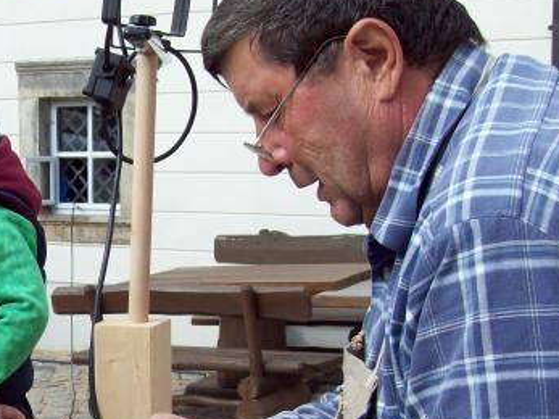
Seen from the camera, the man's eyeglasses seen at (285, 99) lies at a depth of 1.632 meters.
